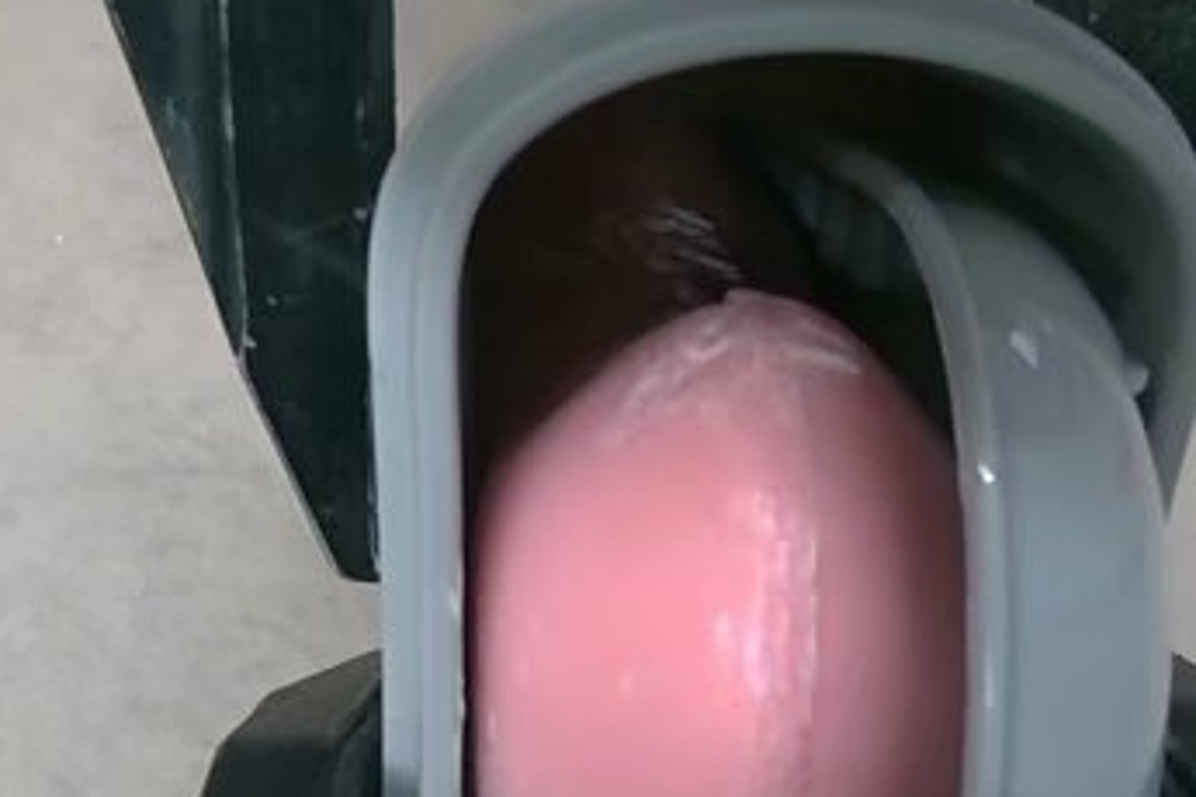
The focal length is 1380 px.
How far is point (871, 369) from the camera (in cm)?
6.6
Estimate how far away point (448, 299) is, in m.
0.06
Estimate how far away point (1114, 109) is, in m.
0.07
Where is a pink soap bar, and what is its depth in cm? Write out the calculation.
Location: (715, 549)
Opposite edges: (473, 724), (962, 724)
Size in pixels = 962 - 473 = 489 px
Real size: about 2.3 cm
Depth = focal length * real size / size in pixels = 1380 * 2.3 / 489 = 6.5 cm
